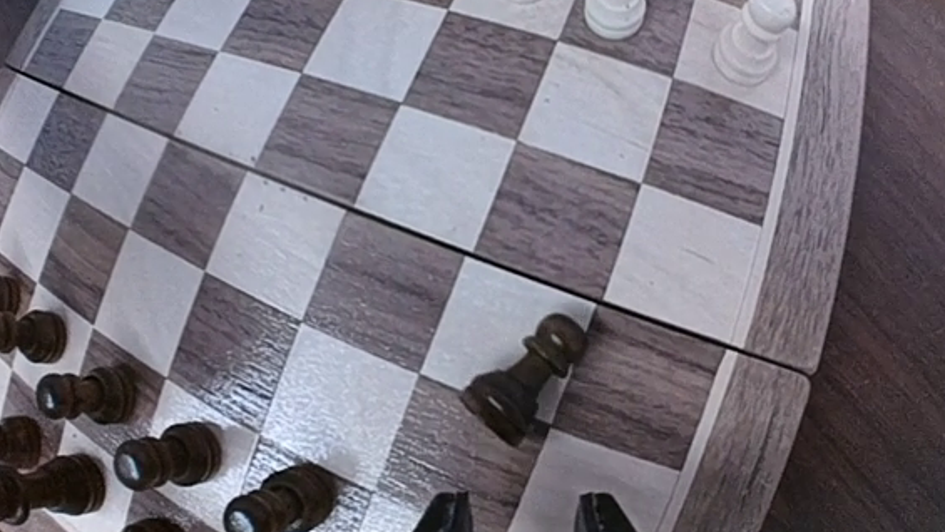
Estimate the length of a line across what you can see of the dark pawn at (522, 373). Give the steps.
Real span ≈ 2.7 cm
Endpoints: (487, 424), (564, 315)
Apparent span = √((564 − 487)² + (424 − 315)²) = 133 px
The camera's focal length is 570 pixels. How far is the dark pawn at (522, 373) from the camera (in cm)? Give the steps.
Distance = focal length × real span ÷ apparent span = 570 × 2.7 ÷ 133 = 11.6 cm
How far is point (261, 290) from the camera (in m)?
0.126
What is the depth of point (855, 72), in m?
0.135
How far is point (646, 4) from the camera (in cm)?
14.2
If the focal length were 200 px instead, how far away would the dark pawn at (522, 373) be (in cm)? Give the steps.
Distance = focal length × real span ÷ apparent span = 200 × 2.7 ÷ 133 = 4.1 cm
